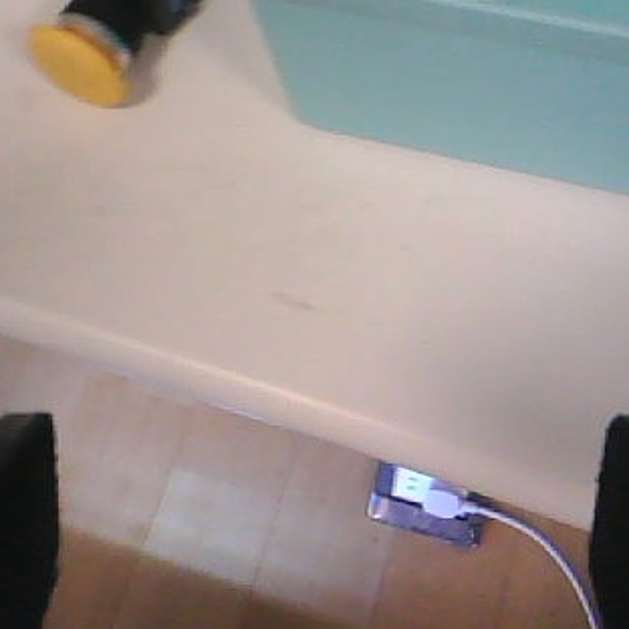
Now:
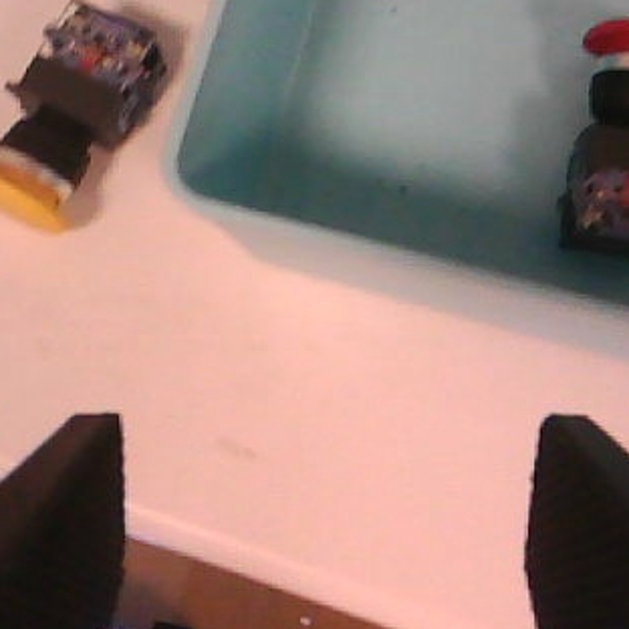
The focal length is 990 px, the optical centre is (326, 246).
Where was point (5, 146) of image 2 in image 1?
[67, 12]
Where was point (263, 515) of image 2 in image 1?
[323, 355]
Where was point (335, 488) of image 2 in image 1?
[395, 328]
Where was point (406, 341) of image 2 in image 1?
[457, 190]
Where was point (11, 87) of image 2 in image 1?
out of view
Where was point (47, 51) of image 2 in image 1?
out of view
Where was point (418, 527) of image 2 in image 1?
[481, 360]
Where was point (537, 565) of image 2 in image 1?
on the gripper
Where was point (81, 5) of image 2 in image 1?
out of view
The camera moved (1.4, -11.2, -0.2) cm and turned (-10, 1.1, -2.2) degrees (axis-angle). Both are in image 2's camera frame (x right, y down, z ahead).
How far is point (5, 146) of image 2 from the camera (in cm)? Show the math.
Same point in image 1: (67, 12)
Lens distortion: small
With the camera's turn undone = (67, 12) rotated by (10, -1.1, 2.2) degrees = (43, -193)
Shift in y = -193 - 146 = -339 px
Pixels from centre = -193 - 246 = -439 px
Depth = (focal length * move down - pixels from centre * move ahead) / shift = (990 * (-11.2) - (-439) * (-0.2)) / (-339) = (-11088 - 87.8) / (-339) = -11175.8 / (-339) = 33.0 cm
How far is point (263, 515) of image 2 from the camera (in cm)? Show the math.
Same point in image 1: (323, 355)
Lens distortion: small
With the camera's turn undone = (323, 355) rotated by (10, -1.1, 2.2) degrees = (303, 181)
Shift in y = 181 - 515 = -334 px
Pixels from centre = 181 - 246 = -65 px
Depth = (focal length * move down - pixels from centre * move ahead) / shift = (990 * (-11.2) - (-65) * (-0.2)) / (-334) = (-11088 - 13) / (-334) = -11101 / (-334) = 33.2 cm
